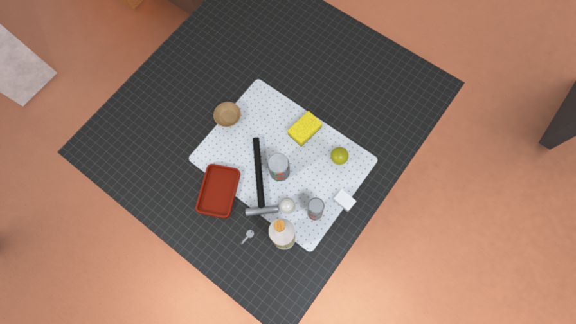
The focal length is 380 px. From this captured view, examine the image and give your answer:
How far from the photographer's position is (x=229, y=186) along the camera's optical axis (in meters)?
1.344

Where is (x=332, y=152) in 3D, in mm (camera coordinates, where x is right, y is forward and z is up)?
(155, 1327, 33)

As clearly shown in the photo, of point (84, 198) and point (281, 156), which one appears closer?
point (281, 156)

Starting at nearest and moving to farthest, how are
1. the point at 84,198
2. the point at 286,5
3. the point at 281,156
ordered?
the point at 281,156
the point at 286,5
the point at 84,198

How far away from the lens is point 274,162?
125.2 centimetres

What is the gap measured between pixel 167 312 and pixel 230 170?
1.058 metres

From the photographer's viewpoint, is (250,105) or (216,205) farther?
(250,105)

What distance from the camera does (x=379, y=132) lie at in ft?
4.561

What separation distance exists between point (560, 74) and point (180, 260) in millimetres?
2496

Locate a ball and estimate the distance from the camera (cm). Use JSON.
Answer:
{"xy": [287, 206], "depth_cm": 126.2}

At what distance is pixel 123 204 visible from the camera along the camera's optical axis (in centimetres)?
134.3

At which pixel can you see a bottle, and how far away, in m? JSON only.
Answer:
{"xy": [282, 233], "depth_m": 1.049}

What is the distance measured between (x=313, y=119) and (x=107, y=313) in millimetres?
1534

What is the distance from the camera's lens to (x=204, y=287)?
2.004 metres

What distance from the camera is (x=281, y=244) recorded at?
110.7cm

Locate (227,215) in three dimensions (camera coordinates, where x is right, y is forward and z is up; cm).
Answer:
(-20.6, 129.6, -18.2)

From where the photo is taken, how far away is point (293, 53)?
150.6 cm

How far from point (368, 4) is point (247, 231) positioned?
189.8 centimetres

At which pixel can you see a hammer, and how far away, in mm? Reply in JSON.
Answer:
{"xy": [260, 185], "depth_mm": 1319}

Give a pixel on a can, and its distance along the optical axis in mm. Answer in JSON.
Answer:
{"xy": [315, 208], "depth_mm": 1177}

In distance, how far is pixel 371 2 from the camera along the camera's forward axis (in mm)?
2519
